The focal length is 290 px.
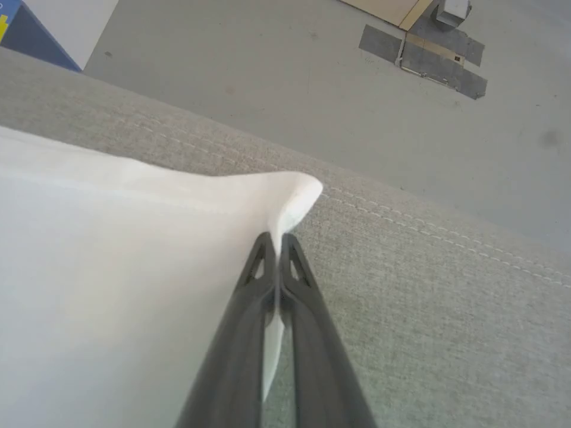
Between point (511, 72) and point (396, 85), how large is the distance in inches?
9.68

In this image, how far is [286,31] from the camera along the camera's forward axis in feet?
1.656

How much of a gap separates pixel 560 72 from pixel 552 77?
0.089 ft

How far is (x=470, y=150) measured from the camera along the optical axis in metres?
0.535

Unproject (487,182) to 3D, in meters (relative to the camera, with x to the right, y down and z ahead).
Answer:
(0.352, -0.055, 0.531)

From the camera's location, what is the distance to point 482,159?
1.759 ft

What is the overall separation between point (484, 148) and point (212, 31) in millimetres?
519

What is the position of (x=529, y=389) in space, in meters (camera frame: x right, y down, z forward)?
(0.105, 0.075, 0.128)

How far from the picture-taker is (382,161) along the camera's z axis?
0.504m

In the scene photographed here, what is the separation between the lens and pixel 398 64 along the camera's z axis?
1.745ft

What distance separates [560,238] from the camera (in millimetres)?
539

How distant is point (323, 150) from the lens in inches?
19.28

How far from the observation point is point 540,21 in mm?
600

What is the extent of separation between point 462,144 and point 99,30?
648mm

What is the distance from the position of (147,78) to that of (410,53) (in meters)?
0.462

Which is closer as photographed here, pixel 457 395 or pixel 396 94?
pixel 457 395

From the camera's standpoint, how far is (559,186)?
558 millimetres

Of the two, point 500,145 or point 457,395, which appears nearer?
point 457,395

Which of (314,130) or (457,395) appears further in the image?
(314,130)

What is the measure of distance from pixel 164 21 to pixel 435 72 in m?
0.486

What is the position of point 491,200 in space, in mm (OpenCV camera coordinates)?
(355, -23, 527)
